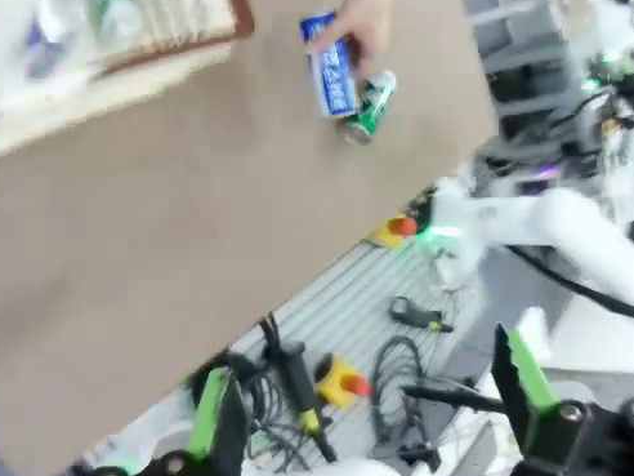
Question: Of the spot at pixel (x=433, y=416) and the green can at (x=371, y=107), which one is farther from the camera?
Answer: the spot at pixel (x=433, y=416)

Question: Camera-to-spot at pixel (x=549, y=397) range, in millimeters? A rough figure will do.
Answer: 94 millimeters

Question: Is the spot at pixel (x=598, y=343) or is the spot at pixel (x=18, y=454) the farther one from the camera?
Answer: the spot at pixel (x=598, y=343)

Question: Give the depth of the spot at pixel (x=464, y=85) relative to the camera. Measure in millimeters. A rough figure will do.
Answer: 994 millimeters

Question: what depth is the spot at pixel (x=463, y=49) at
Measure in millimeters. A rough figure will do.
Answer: 992 millimeters

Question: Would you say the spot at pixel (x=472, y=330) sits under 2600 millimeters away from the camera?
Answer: yes

